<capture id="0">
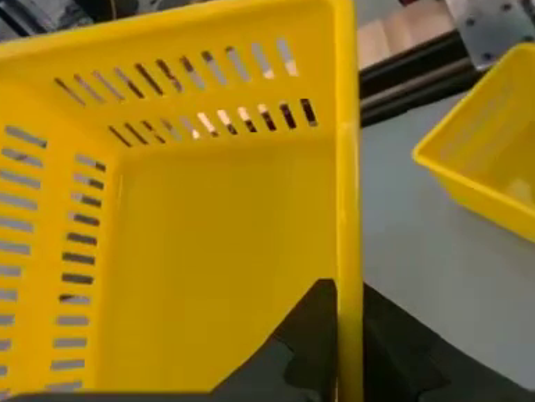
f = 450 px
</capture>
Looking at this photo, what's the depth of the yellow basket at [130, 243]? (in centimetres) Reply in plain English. Around 18.0 cm.
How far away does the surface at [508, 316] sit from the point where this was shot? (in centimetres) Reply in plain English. I'd estimate 24.6 cm.
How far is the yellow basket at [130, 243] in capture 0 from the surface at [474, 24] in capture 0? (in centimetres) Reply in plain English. My estimate is 35.8 cm.
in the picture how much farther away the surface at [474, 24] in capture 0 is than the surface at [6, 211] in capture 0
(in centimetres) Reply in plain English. 23.5 cm behind.
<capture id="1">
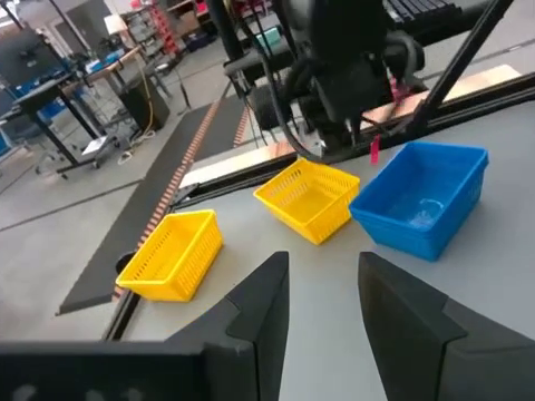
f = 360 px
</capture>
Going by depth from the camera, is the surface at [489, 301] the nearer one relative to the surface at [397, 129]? Yes.
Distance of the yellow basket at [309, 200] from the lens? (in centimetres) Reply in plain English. About 61.7 cm.
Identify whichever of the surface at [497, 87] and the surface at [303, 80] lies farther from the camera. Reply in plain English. The surface at [497, 87] is deeper.
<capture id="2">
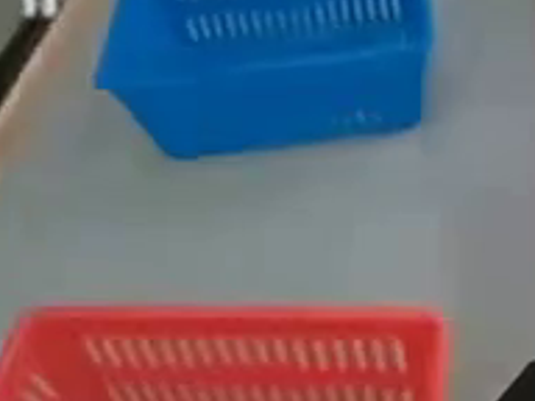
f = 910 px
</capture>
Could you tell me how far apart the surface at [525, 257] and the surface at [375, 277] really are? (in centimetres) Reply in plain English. Best guess: 6.4 cm.
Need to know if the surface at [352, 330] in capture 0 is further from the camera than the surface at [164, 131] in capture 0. No.
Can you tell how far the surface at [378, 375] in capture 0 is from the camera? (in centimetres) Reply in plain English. Depth: 7.2 cm.
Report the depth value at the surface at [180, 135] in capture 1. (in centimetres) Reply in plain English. Its depth is about 402.1 cm.
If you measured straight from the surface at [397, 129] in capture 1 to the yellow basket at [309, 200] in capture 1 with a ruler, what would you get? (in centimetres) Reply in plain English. Estimated: 19.7 cm.
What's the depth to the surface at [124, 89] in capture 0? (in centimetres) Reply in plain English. 15.7 cm from the camera.
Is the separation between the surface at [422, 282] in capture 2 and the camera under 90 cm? Yes.
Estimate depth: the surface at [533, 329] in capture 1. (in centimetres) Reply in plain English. I'd estimate 31.0 cm.
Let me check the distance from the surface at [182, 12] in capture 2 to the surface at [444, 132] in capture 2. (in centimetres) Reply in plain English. They're about 16.2 cm apart.
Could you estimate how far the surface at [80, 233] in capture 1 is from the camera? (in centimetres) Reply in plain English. The camera is 317.7 cm from the surface at [80, 233] in capture 1.
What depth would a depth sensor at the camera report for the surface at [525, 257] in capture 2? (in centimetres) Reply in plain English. 36.8 cm from the camera.
